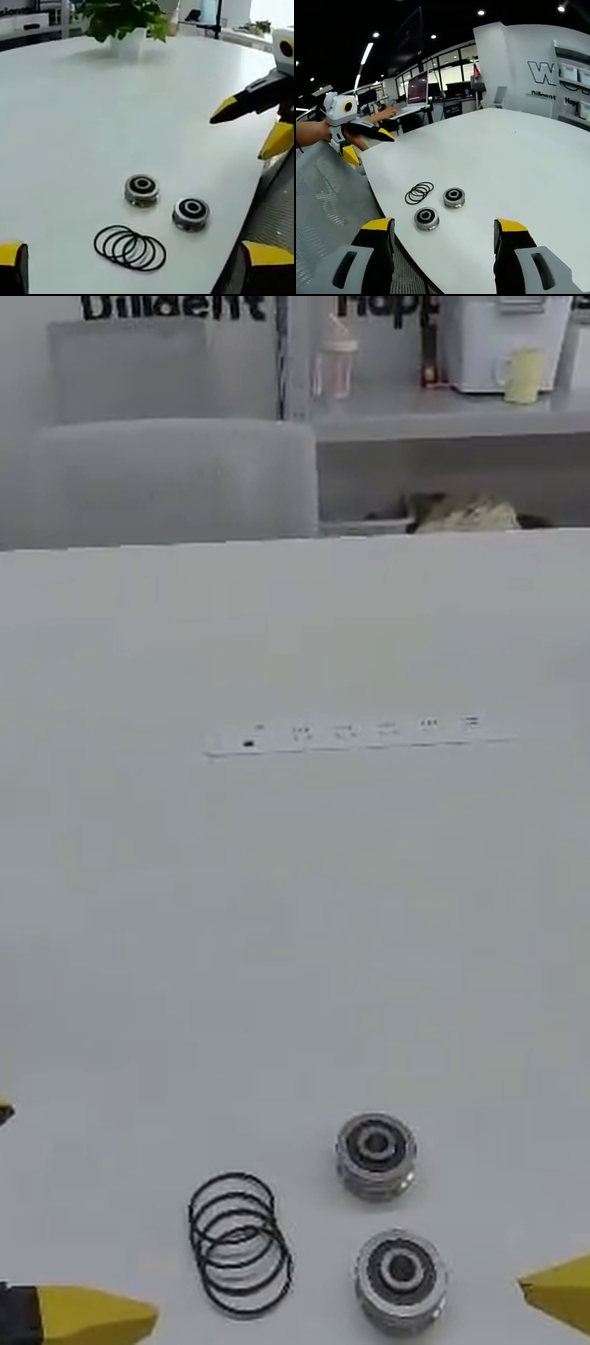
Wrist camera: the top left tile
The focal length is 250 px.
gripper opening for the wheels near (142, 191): 4cm
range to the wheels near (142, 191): 29cm
